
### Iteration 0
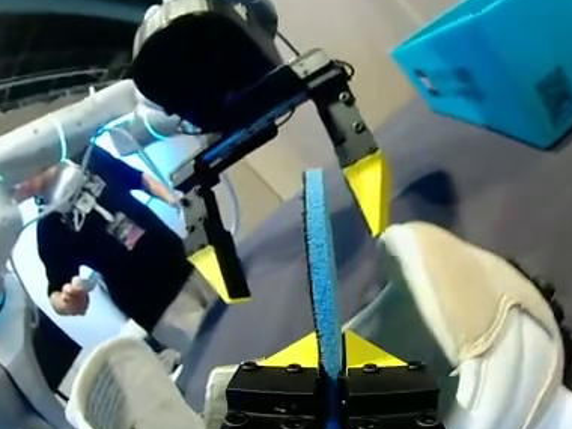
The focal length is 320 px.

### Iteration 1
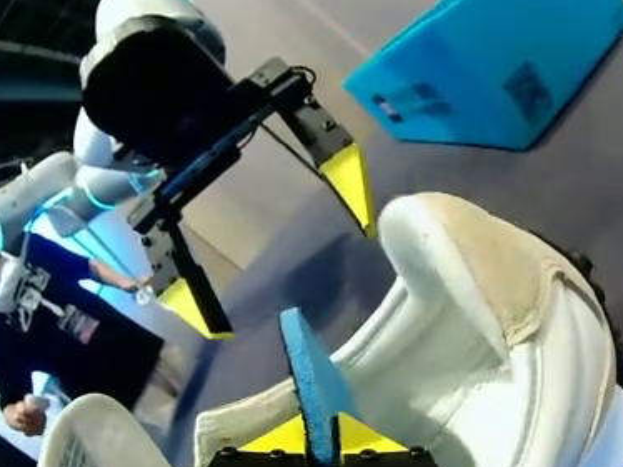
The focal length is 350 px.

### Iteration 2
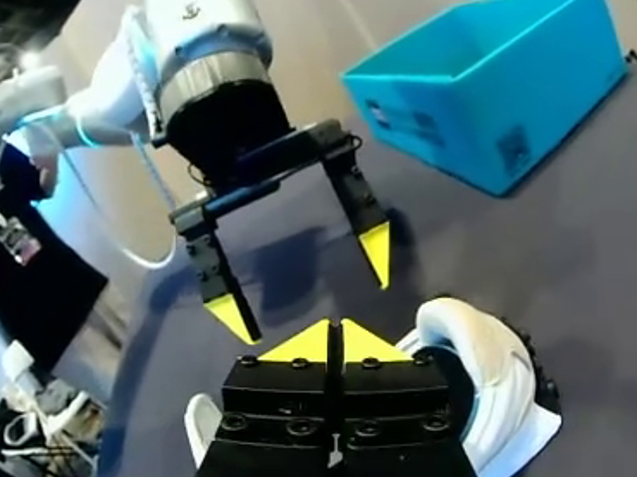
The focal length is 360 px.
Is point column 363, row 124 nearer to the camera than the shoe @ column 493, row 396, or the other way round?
The shoe @ column 493, row 396

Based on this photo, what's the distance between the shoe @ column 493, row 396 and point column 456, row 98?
~26.6 centimeters

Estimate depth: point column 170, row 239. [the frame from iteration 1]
~18.4 centimeters

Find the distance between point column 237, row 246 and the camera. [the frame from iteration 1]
~194.2 centimeters

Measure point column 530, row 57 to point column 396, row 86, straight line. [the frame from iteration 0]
~145.1 centimeters

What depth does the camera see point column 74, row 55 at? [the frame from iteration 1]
~421.1 centimeters

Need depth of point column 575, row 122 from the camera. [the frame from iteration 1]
~23.3 centimeters

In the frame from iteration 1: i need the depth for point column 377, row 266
~34.7 centimeters

